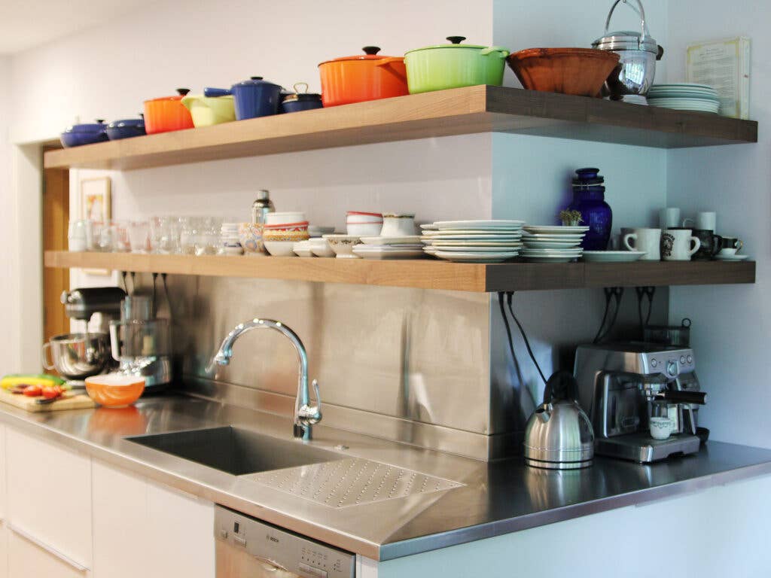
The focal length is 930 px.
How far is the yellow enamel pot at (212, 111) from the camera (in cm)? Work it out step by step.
Edges: (182, 103), (233, 97)
Physical span ~ 15.7 cm
Span in the image = sqrt((233 - 182)**2 + (103 - 97)**2) = 51 px
Depth = focal length * physical span / span in the image = 930 * 15.7 / 51 = 286.3 cm
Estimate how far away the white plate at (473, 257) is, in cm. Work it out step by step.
Edges: (428, 254), (518, 255)
Physical span ~ 19.9 cm
Span in the image = sqrt((518 - 428)**2 + (255 - 254)**2) = 90 px
Depth = focal length * physical span / span in the image = 930 * 19.9 / 90 = 205.6 cm
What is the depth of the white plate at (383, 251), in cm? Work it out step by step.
Edges: (353, 251), (423, 253)
Physical span ~ 17.4 cm
Span in the image = sqrt((423 - 353)**2 + (253 - 251)**2) = 70 px
Depth = focal length * physical span / span in the image = 930 * 17.4 / 70 = 231.2 cm
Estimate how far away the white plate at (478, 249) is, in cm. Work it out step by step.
Edges: (426, 248), (520, 248)
Physical span ~ 21.1 cm
Span in the image = 520 - 426 = 94 px
Depth = focal length * physical span / span in the image = 930 * 21.1 / 94 = 208.8 cm
